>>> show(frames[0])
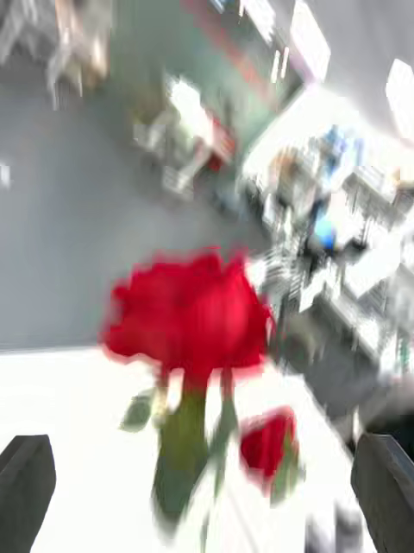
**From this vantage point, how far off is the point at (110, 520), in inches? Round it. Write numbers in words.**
Seventeen inches.

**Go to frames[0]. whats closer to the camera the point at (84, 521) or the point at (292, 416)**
The point at (84, 521).

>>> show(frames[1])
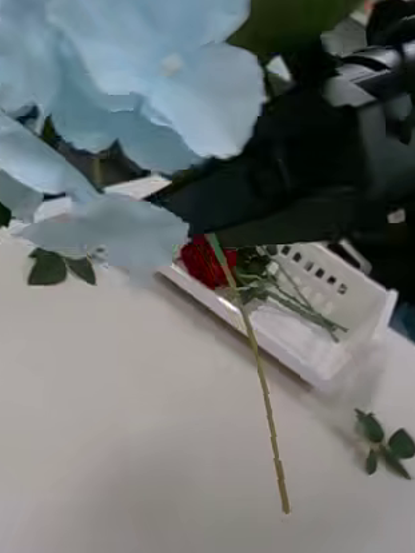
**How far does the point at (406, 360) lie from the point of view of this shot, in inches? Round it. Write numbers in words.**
Forty inches.

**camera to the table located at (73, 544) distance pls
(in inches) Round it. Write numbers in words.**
Sixteen inches.

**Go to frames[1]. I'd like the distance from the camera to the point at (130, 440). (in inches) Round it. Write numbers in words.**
Twenty inches.

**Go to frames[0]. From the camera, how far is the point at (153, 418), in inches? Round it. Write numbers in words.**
Twenty-three inches.

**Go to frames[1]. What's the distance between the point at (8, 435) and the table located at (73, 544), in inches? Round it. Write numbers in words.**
Five inches.

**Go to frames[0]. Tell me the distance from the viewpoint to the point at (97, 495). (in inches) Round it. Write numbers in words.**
Seventeen inches.

